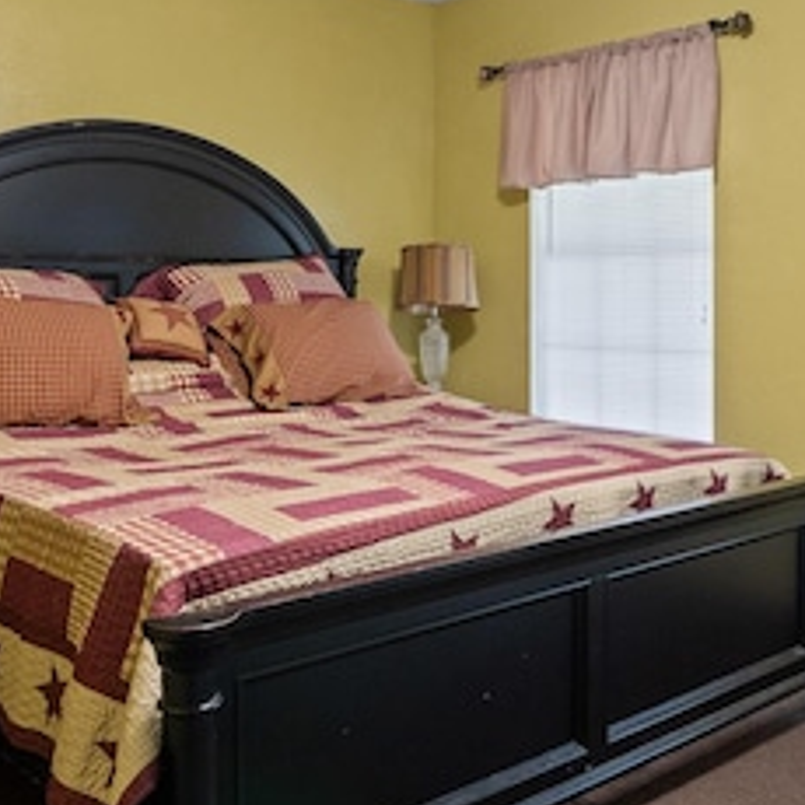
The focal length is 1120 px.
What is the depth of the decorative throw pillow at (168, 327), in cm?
353.5
